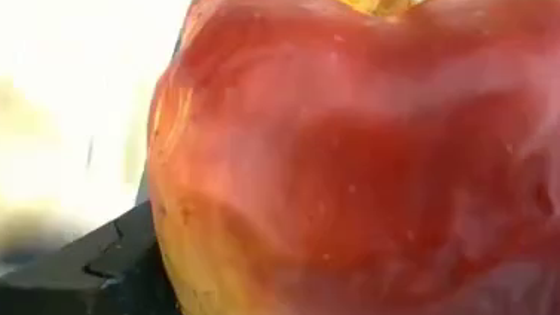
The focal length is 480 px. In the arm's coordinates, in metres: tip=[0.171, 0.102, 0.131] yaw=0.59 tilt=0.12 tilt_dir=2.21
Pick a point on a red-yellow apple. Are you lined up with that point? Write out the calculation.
Red-yellow apple: at (400, 153)
Where the gripper would land: (389, 178)
Error right in the picture ≈ -0.002 m
Error up in the picture ≈ 0.022 m
Picture right, in the arm's axes = (cos(yaw), sin(yaw)) = (cos(0.59), sin(0.59)) = (0.831, 0.556)
Picture up, in the arm's axes = (-sin(yaw), cos(yaw)) = (-0.556, 0.831)
Move = error right × picture right + error up × picture up = -0.002 × (0.831, 0.556) + 0.022 × (-0.556, 0.831) = (-0.014, 0.017) m
Target = tip + move = (0.171, 0.102) + (-0.014, 0.017) = (0.157, 0.119) m
Length of the move = √((-0.014)² + 0.017²) = 0.022 m
Lined up (within 0.02 m)? 0.022 ≥ 0.02, so no
